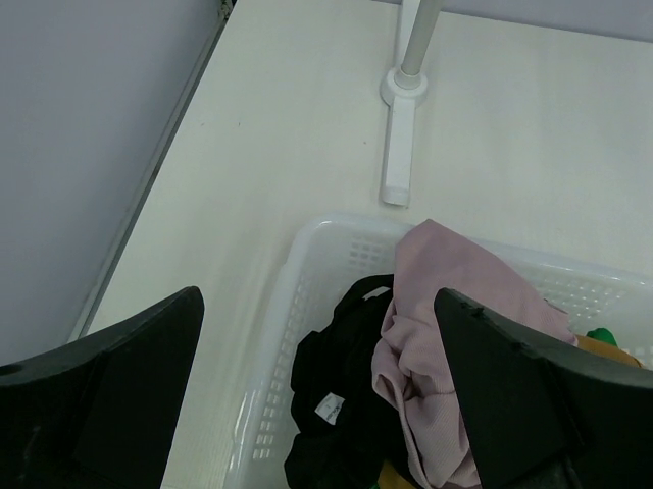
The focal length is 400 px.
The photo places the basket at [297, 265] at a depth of 34.5 centimetres.
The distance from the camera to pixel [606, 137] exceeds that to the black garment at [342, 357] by 20.3 centimetres.
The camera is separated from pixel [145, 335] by 10.0 centimetres.
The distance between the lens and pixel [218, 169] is 50.5 centimetres.
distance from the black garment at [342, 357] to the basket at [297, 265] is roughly 8.6 centimetres
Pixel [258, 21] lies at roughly 61.0 centimetres from the camera.
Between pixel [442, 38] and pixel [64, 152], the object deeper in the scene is pixel [442, 38].
